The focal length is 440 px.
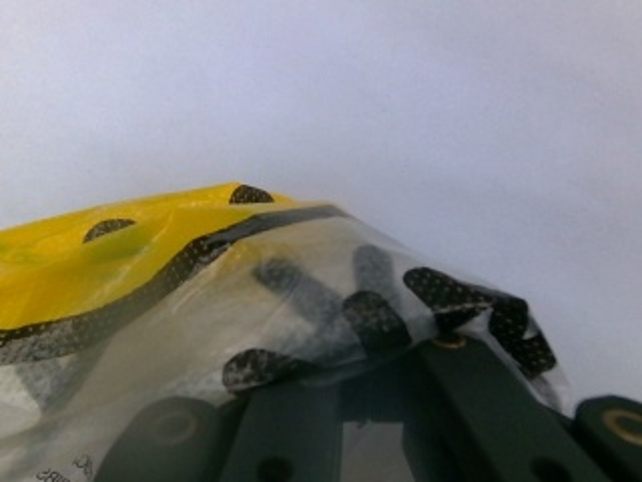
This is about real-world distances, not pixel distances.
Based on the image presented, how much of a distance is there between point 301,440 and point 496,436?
23mm

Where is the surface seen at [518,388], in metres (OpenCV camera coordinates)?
(0.026, 0.020, 0.059)

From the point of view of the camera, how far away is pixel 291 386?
6.1cm

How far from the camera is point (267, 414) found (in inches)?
2.20

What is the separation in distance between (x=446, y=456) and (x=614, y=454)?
0.065ft

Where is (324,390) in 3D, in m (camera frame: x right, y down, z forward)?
(0.000, 0.020, 0.060)

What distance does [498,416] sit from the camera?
5.4 centimetres

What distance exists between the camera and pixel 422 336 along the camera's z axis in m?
0.072

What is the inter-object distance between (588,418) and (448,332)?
23 millimetres

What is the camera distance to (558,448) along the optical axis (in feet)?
0.161

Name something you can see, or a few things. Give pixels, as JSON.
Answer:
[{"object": "bag", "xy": [289, 292]}]

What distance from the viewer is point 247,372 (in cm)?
6.5

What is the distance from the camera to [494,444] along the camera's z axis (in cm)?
4.9

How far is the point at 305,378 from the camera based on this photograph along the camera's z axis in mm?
63
